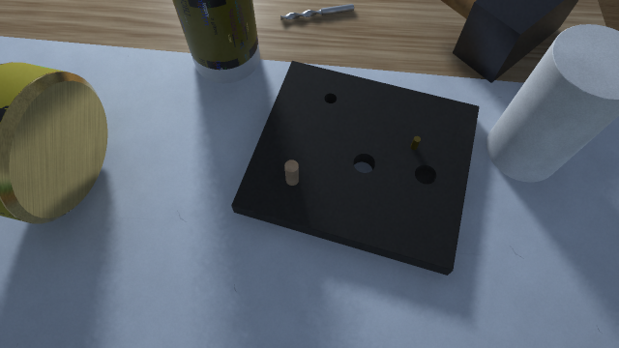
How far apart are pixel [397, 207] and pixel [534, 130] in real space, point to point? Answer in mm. 87
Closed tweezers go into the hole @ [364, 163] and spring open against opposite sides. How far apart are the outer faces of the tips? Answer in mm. 14
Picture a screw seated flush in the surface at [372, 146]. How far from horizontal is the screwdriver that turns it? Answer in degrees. 90
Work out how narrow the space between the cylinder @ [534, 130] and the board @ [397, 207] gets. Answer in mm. 11
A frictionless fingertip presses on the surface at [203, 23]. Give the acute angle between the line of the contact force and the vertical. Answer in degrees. 90
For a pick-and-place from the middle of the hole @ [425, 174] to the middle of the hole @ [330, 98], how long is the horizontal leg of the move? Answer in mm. 82
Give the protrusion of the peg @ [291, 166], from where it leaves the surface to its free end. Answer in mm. 18
